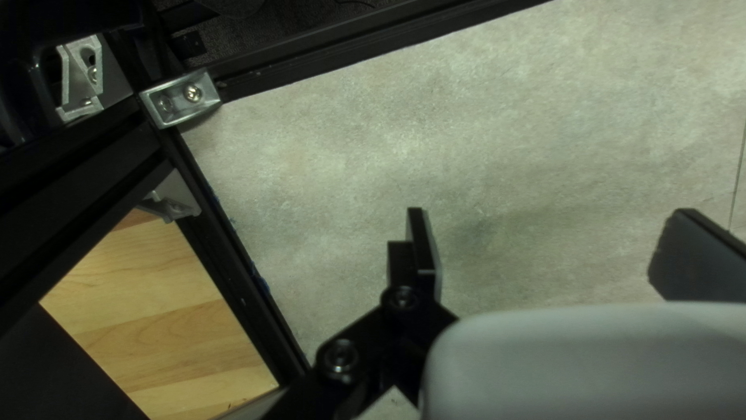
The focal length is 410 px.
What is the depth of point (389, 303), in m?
0.105
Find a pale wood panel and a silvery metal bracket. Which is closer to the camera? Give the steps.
Pale wood panel: at (171, 312), depth ≈ 29.9 cm
Silvery metal bracket: at (178, 97), depth ≈ 21.3 cm
Comparison: 21.3 < 29.9
Answer: silvery metal bracket
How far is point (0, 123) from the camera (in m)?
0.193
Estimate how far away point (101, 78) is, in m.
0.182
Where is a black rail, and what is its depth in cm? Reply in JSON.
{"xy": [382, 39], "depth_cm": 20.9}
